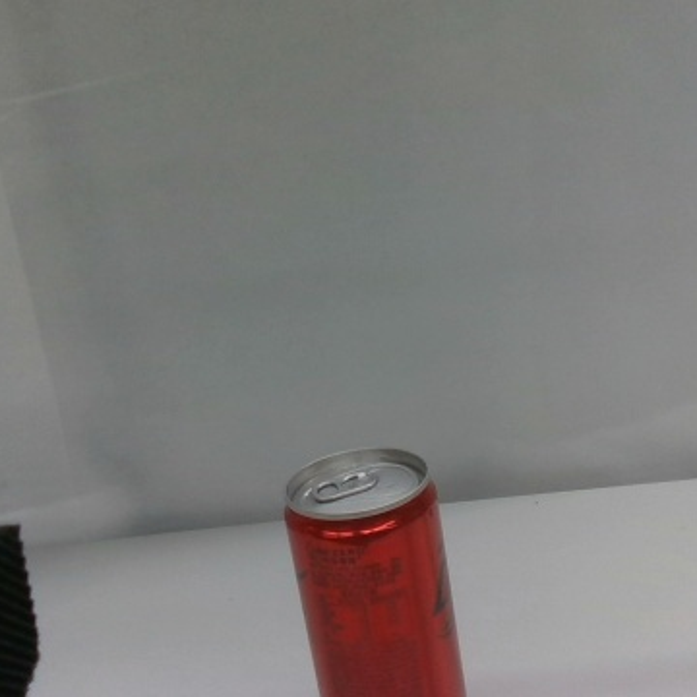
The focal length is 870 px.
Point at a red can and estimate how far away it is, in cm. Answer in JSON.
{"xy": [374, 570], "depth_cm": 29.0}
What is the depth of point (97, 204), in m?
0.567
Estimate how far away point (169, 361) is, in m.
0.602
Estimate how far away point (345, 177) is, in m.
0.555
